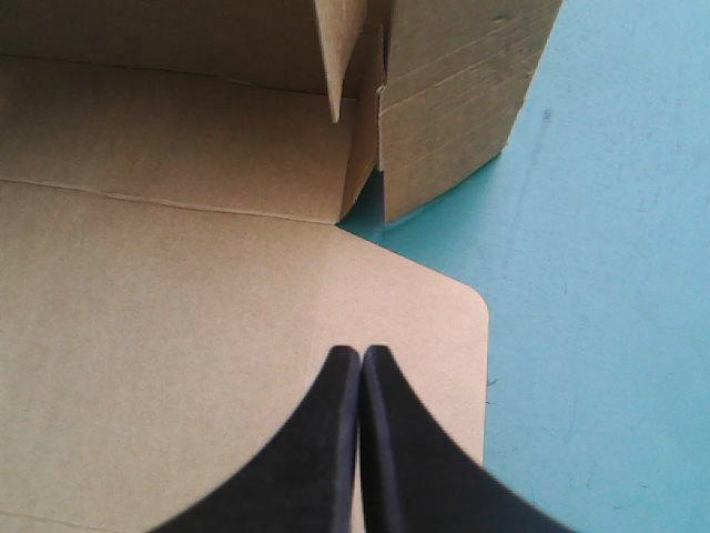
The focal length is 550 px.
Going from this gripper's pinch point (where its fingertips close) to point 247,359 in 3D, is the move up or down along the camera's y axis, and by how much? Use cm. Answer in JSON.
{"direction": "down", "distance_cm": 3.4}

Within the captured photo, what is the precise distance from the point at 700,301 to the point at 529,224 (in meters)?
0.10

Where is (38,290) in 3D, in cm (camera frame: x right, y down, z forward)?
(-18.5, 2.9, 32.4)

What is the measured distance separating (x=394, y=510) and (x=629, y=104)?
381 mm

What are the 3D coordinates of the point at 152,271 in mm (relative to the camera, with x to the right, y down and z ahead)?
(-120, 18, 329)

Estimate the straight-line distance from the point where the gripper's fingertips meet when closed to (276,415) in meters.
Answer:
0.19

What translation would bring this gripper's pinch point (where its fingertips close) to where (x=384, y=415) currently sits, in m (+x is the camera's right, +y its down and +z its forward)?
(0.004, -0.004, -0.033)

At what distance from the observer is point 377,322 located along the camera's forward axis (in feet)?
1.04

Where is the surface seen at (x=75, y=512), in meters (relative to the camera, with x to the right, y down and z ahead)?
(-0.140, 0.137, 0.278)

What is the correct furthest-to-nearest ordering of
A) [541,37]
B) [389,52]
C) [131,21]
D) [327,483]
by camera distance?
[131,21] > [541,37] > [389,52] > [327,483]

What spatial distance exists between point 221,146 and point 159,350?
0.448ft

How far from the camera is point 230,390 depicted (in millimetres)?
302

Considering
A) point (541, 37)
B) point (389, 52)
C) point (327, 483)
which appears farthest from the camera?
point (541, 37)

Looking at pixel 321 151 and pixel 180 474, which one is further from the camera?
pixel 321 151

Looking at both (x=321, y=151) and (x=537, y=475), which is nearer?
(x=537, y=475)

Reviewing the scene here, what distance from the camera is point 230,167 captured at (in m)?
0.36

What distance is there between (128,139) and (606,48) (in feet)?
1.11

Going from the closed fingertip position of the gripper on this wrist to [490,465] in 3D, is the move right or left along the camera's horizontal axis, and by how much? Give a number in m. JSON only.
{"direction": "right", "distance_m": 0.070}

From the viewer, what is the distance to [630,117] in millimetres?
371

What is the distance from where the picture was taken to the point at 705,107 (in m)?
0.37

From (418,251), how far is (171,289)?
0.15m

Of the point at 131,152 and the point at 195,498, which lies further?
the point at 131,152

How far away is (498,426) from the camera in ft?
0.97

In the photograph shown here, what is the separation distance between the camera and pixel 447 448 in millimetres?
81

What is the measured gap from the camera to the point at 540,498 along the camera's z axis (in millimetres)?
281

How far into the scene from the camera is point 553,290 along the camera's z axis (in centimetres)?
32.4

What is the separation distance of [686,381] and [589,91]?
0.20 m
